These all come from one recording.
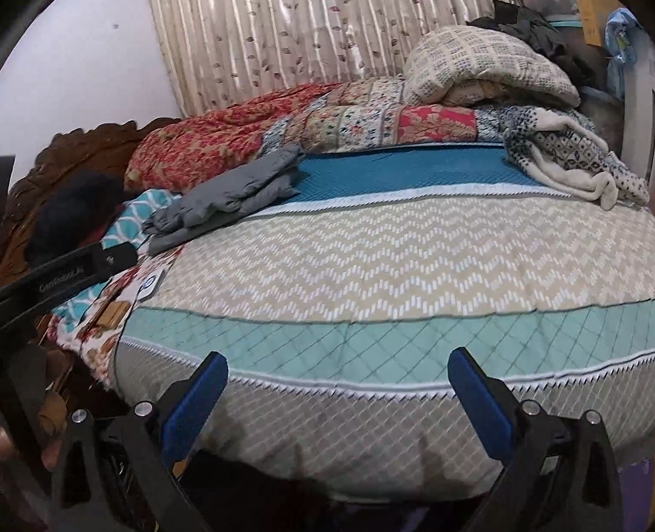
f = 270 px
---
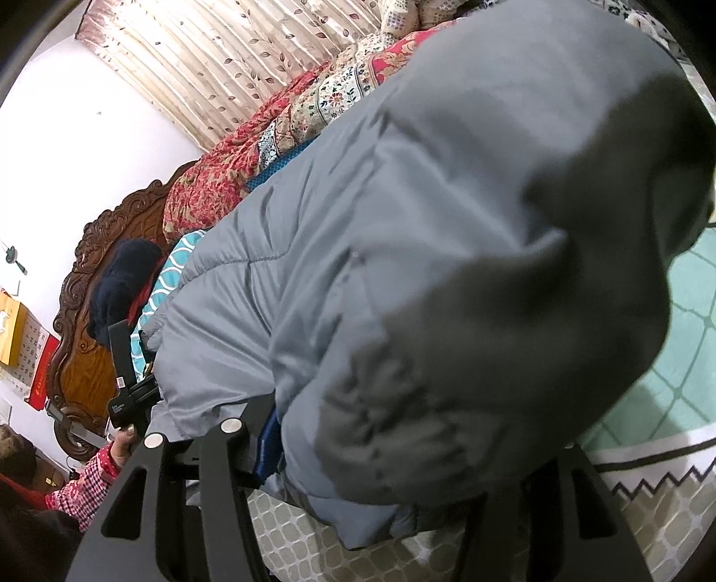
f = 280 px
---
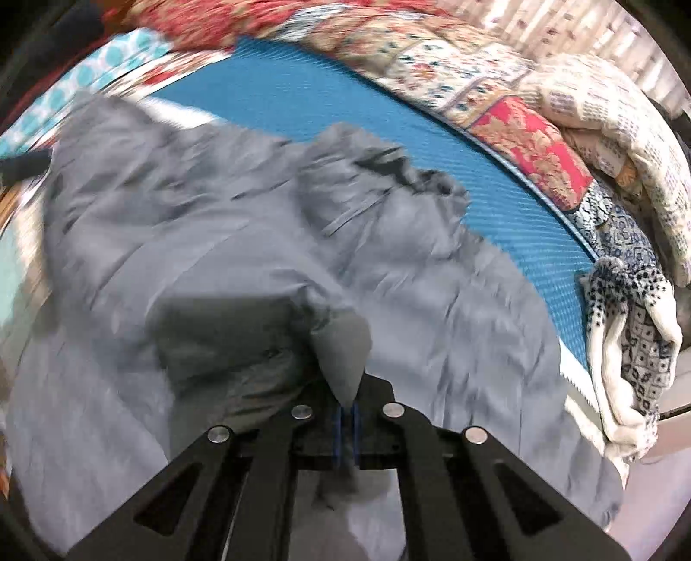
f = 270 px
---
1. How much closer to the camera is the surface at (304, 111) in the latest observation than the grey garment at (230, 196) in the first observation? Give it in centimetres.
29.2
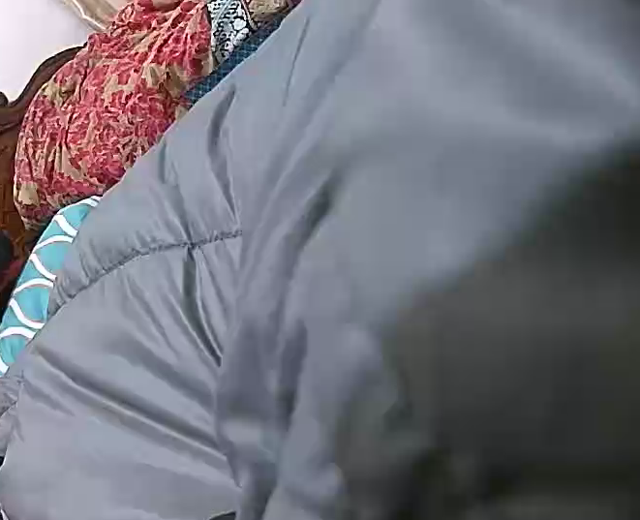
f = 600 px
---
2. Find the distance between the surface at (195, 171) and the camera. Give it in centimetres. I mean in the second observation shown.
104.9
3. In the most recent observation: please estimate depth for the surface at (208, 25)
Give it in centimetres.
86.4
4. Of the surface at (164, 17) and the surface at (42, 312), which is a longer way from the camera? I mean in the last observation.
surface at (164, 17)
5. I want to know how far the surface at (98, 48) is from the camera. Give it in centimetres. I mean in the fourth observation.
125.9
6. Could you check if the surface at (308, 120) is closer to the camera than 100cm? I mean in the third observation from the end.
Yes
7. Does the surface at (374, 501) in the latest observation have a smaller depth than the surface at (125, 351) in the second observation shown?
Yes
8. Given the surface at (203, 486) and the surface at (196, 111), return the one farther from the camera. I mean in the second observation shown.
surface at (196, 111)
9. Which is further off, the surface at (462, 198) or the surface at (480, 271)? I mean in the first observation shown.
surface at (462, 198)
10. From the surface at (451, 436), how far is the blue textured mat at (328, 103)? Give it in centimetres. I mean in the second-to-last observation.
42.6
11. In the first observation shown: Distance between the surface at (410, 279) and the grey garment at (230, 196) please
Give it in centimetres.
47.3
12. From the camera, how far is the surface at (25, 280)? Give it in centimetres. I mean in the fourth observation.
100.5
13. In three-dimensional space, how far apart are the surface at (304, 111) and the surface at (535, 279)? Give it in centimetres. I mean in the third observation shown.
37.8
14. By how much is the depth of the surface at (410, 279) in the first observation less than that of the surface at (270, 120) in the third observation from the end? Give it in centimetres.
60.4
